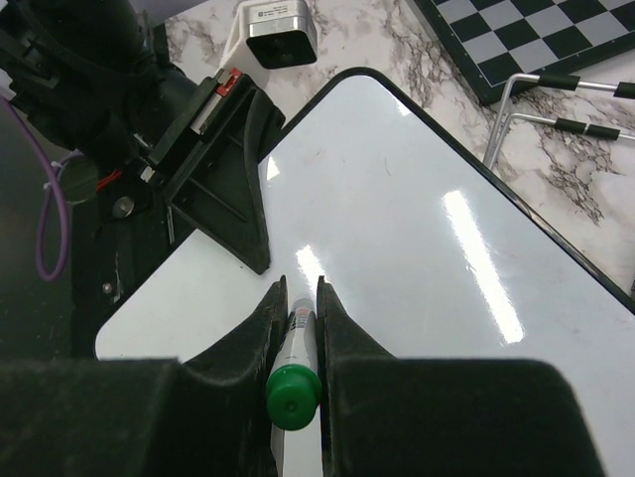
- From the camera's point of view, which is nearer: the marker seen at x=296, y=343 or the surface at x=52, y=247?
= marker seen at x=296, y=343
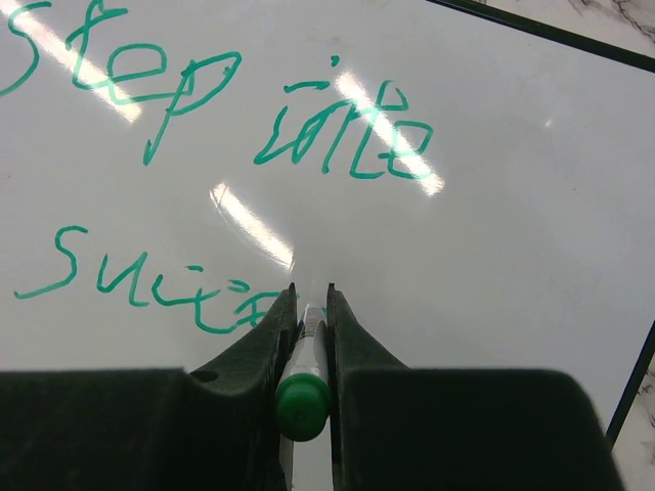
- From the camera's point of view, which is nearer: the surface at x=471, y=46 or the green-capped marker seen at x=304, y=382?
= green-capped marker seen at x=304, y=382
